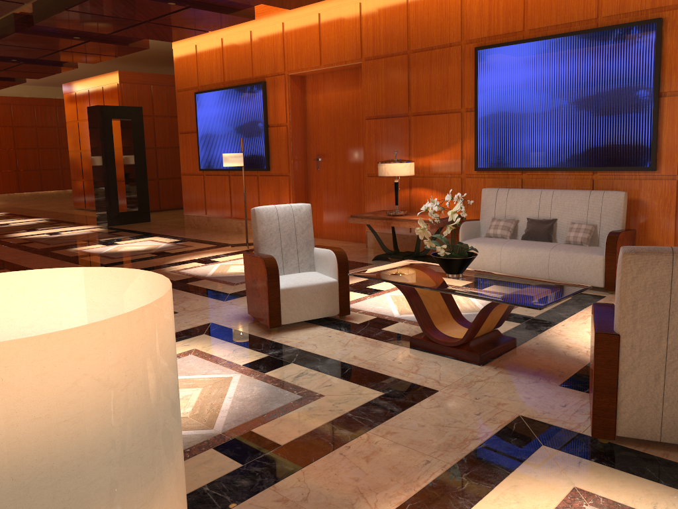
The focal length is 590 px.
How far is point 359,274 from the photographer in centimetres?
443

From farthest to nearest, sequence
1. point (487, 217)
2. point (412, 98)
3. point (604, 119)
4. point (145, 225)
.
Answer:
point (145, 225), point (412, 98), point (487, 217), point (604, 119)

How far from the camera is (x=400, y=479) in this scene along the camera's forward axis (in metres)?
2.54

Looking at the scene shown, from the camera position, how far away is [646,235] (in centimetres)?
594

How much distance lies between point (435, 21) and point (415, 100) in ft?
3.24

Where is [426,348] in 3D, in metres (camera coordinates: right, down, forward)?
(0.62, 0.83, 4.16)

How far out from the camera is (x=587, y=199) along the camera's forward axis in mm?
6025

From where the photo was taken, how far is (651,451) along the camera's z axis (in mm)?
2704

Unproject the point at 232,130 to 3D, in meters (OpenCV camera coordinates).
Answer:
(-1.86, -1.75, 10.26)

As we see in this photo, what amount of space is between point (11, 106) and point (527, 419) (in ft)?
75.4

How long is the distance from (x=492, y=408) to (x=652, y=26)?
439cm

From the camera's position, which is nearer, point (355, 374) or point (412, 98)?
point (355, 374)

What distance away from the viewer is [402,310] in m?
5.20

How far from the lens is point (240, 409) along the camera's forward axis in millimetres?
3276

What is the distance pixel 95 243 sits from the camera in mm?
9892

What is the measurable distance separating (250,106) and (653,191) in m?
6.35

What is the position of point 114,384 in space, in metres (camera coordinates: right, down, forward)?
(-0.20, 0.14, 0.53)

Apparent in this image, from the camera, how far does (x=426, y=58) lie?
7.46 m

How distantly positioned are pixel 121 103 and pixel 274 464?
13.4m

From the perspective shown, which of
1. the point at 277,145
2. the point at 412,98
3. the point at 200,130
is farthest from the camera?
the point at 200,130

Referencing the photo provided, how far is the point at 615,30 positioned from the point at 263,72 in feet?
18.1

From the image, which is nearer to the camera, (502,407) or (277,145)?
(502,407)

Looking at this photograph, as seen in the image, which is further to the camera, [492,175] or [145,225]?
[145,225]
